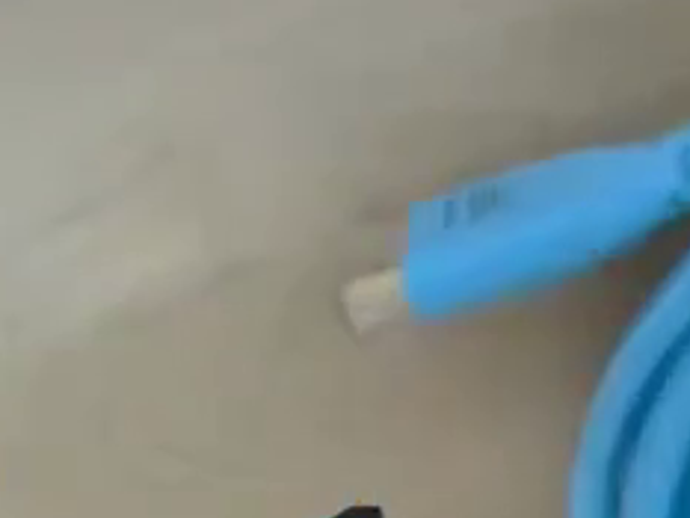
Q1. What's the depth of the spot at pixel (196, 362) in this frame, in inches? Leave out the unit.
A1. 5.8

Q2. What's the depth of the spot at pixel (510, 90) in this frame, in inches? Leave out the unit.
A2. 4.8

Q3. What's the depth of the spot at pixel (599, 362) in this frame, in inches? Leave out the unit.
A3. 5.1

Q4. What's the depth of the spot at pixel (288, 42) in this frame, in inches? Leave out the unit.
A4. 5.1

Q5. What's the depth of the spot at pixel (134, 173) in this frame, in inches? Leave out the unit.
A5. 5.5

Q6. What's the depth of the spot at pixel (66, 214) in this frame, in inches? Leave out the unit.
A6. 5.7

